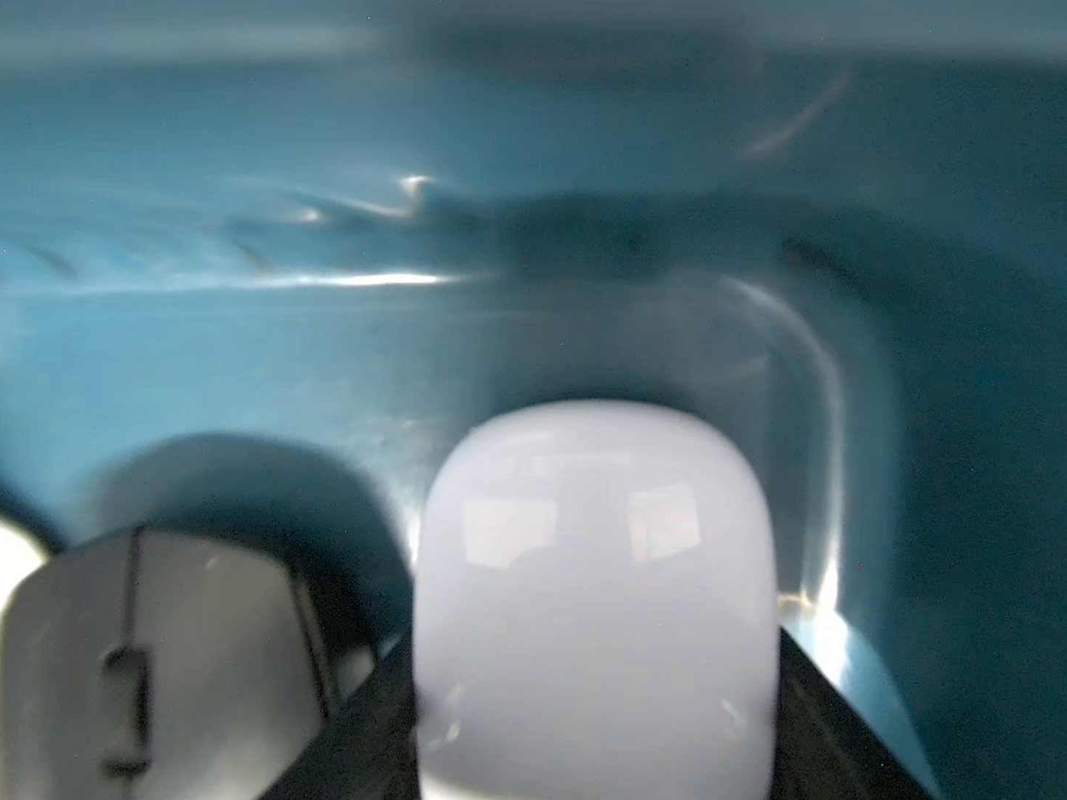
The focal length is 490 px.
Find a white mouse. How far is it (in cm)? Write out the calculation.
Position in the image: (597, 637)
Endpoints: (415, 609), (776, 609)
Size in pixels = 776 - 415 = 361 px
Real size ≈ 5.5 cm
Distance = focal length × real size / size in pixels = 490 × 5.5 / 361 = 7.5 cm
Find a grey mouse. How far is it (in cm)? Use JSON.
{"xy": [167, 692], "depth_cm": 7.6}
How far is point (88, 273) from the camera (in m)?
0.08
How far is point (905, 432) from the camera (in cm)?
8.3
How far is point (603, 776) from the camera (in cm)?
7.1
